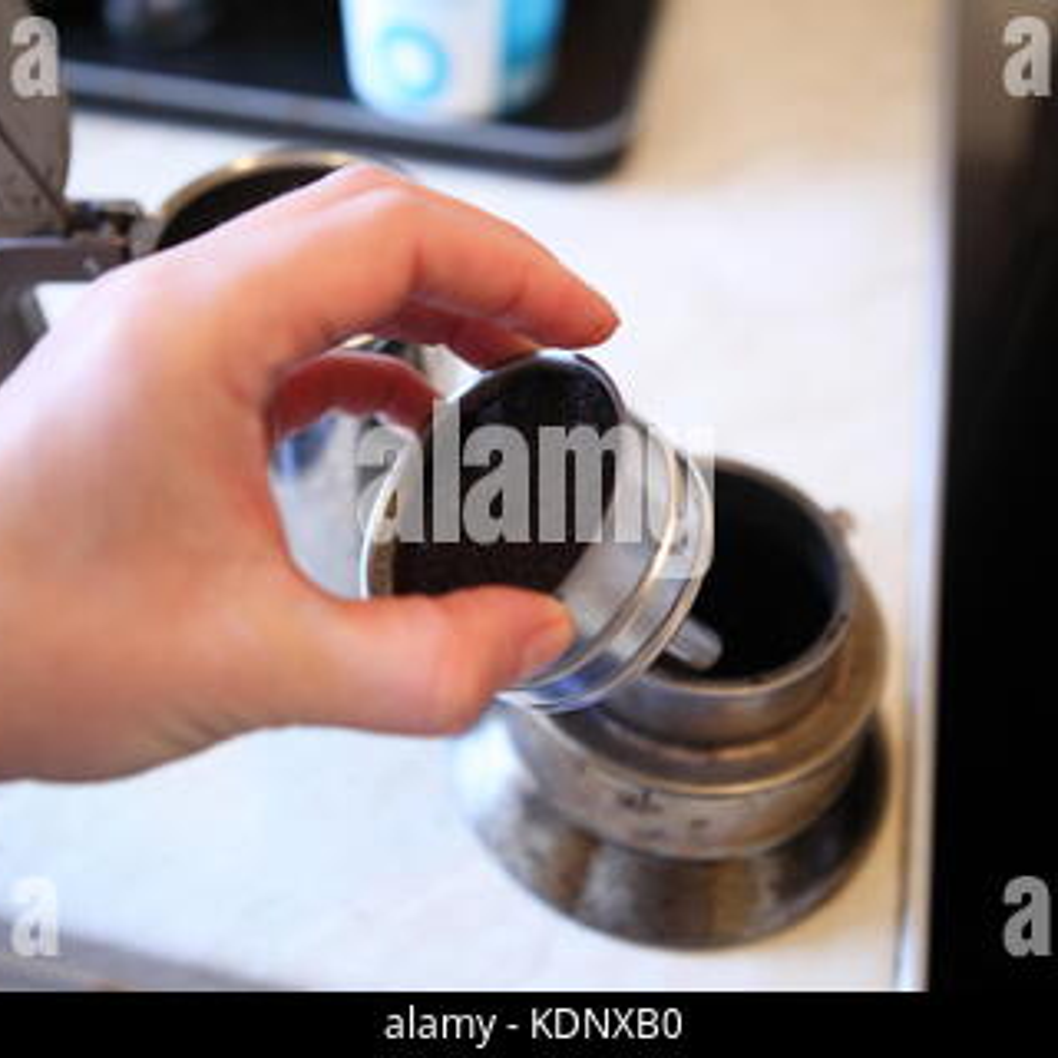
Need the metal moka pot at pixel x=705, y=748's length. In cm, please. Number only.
8.2
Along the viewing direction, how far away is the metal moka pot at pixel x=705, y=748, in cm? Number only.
32.4
